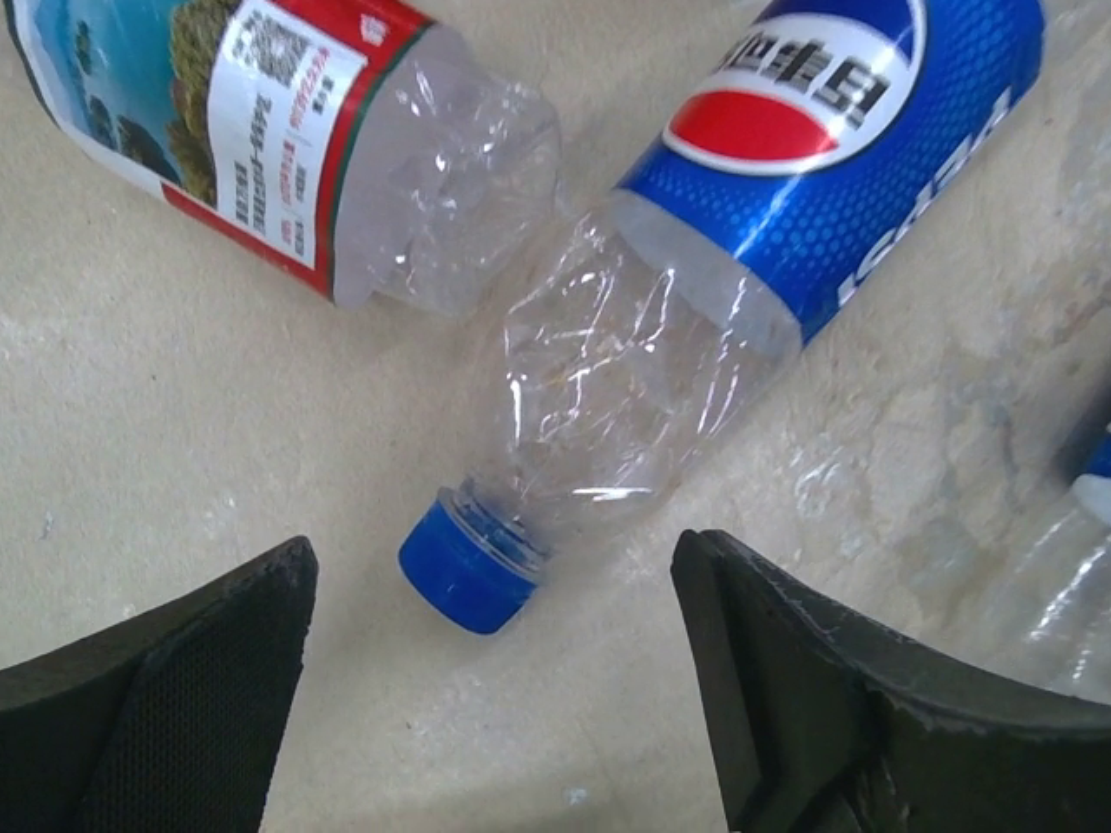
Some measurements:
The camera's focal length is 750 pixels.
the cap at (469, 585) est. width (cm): 1.9
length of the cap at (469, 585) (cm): 2.8
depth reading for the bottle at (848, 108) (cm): 13.8
